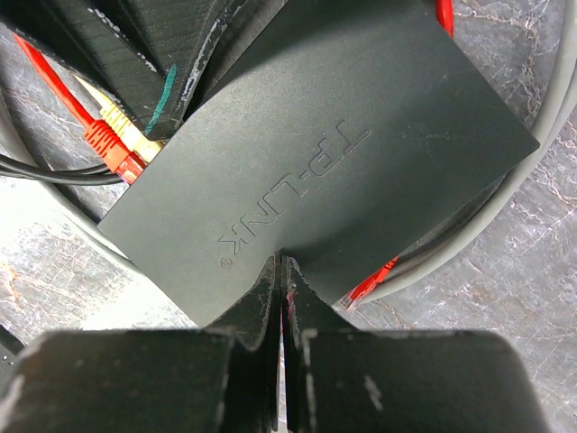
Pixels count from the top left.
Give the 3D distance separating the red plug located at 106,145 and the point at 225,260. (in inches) 2.9 in
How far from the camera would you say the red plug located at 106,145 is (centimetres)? 15.7 cm
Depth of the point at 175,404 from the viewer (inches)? 1.2 in
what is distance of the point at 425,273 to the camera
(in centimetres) 17.2 cm
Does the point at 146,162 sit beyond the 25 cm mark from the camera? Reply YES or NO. NO
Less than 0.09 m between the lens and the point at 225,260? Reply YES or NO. NO
